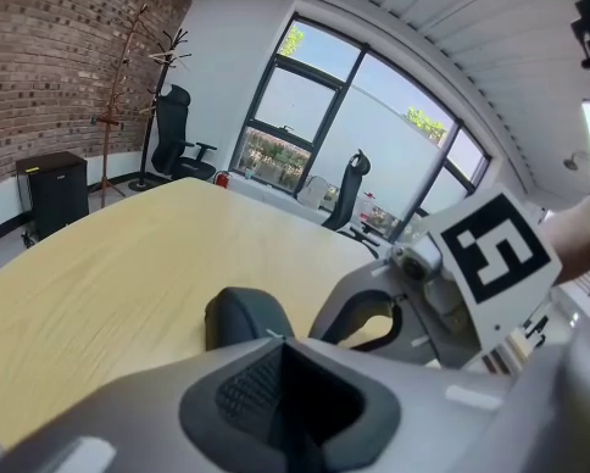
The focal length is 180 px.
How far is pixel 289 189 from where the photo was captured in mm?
2316

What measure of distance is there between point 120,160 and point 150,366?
2.360 m

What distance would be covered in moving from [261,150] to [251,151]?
12.1 cm

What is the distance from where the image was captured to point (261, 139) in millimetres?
2045

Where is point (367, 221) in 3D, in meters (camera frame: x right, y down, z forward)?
(0.992, -0.213, 2.451)

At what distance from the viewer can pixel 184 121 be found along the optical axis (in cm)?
150.1

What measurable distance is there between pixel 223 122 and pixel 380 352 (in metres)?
2.269

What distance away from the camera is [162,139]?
1278mm

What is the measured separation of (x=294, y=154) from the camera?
6.997 ft

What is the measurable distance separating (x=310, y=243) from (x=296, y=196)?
1.910 m

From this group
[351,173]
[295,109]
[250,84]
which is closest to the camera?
[351,173]

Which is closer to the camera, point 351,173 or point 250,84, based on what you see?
point 351,173

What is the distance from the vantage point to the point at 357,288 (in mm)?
147

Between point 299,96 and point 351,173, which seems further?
point 299,96

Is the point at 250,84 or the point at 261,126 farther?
the point at 261,126

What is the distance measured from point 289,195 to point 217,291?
218.8cm

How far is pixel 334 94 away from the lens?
184.1 cm

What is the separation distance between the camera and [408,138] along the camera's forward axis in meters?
2.047

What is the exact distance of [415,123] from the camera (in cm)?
197.4

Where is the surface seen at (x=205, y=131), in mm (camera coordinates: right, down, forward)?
(-970, -1190, 1754)

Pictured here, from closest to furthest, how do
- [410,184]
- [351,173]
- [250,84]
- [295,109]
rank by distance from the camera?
[351,173]
[250,84]
[295,109]
[410,184]

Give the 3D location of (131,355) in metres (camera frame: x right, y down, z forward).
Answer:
(-0.117, 0.086, 0.087)

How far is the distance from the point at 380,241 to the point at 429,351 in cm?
262.6
